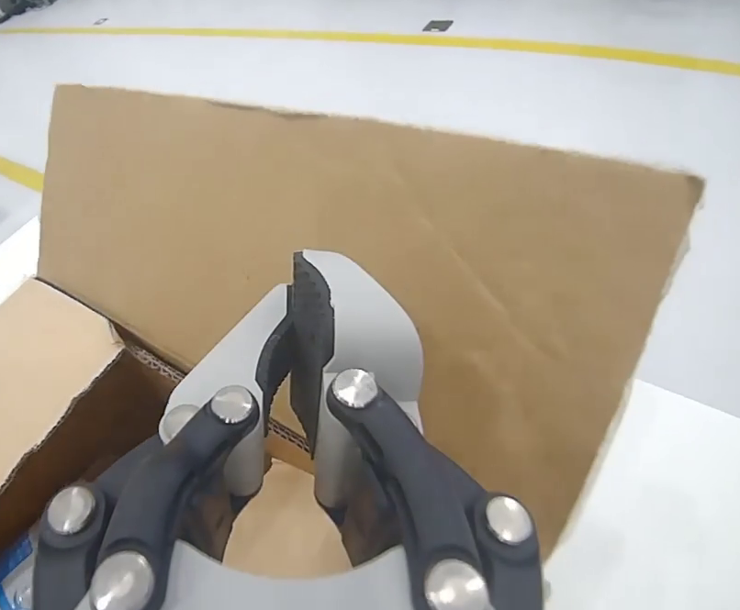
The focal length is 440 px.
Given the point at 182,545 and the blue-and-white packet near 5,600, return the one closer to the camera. the point at 182,545
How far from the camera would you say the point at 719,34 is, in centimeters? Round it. approximately 168 cm
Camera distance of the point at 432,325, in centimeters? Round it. approximately 14 cm
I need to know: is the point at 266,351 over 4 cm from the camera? yes
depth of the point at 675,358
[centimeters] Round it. approximately 100 cm
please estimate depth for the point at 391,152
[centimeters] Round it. approximately 14 cm
